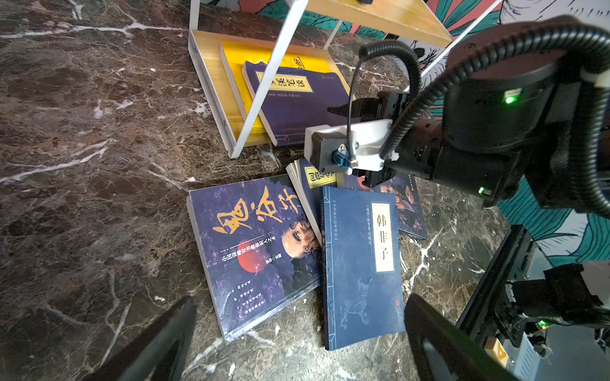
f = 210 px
how far between point (474, 299) and the yellow book at (237, 56)
[centimetres] -> 59.3 cm
Measure how far point (181, 351) and point (372, 323) are from each other. [centimetres] -> 27.4 cm
So how far away from us is the yellow book at (237, 56) in this picture in centimetres? -> 31.9 cm
